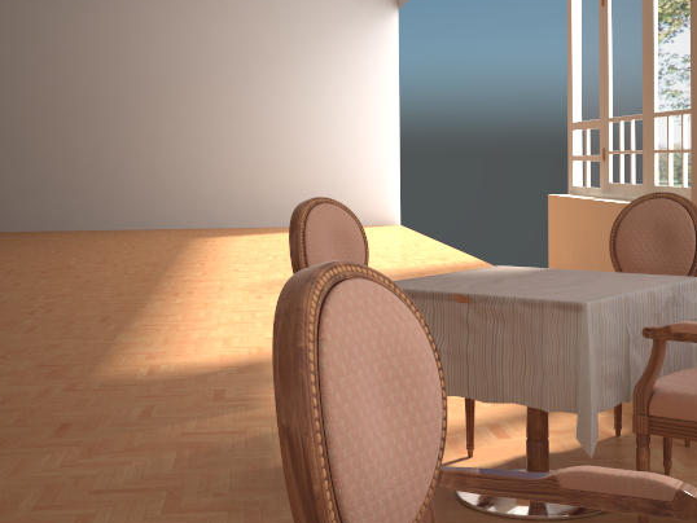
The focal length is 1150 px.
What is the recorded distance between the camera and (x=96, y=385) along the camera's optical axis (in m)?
5.60

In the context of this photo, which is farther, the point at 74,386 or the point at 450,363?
the point at 74,386

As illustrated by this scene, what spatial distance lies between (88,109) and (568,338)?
15.7 meters

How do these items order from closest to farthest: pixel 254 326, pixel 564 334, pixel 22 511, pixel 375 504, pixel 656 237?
pixel 375 504 → pixel 564 334 → pixel 22 511 → pixel 656 237 → pixel 254 326

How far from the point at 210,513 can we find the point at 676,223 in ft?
6.49

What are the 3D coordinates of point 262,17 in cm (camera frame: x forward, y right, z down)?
(1799, -136, -386)

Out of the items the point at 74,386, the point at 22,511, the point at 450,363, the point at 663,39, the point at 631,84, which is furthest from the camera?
the point at 631,84

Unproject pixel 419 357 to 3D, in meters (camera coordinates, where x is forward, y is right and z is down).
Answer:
(1.61, 0.10, 0.13)

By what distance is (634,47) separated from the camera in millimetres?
6730

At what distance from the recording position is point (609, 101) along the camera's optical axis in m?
7.22

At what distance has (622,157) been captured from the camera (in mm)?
7016

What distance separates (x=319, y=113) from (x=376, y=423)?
16.9 metres

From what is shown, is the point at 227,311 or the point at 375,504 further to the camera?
the point at 227,311

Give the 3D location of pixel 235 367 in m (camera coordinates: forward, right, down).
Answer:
(6.01, -0.58, 0.54)

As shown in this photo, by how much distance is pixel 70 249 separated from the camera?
46.8 feet

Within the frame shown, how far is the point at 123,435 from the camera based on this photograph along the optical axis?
15.0 feet

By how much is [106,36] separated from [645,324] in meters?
15.7

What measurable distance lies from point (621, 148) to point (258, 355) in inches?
102

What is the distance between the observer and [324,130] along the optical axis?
59.8 ft

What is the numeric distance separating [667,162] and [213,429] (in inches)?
119

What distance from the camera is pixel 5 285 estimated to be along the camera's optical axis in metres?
10.2

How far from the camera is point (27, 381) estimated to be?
5.73 metres

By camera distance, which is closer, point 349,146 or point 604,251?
point 604,251
